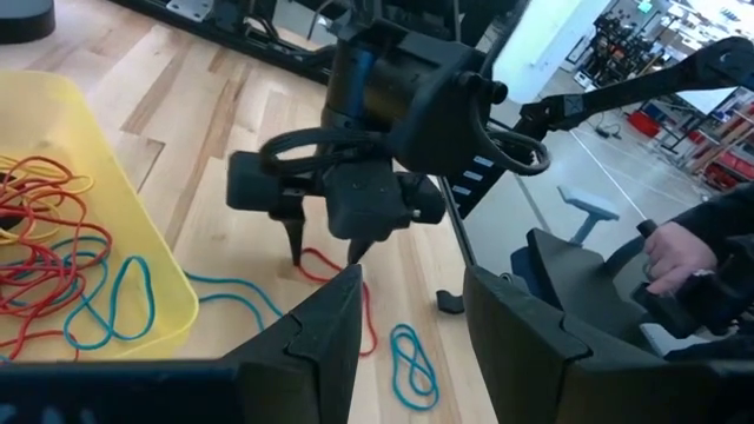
**depth of the shallow translucent yellow plastic bin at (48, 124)
A: 92.1 cm B: 154.0 cm C: 55.1 cm D: 33.0 cm**
D

**To get the tool pointing straight at the shallow translucent yellow plastic bin, which way do I go and by how much?
A: 30.1 cm to the right, 1.8 cm up B: 30.1 cm to the left, 1.8 cm up**
B

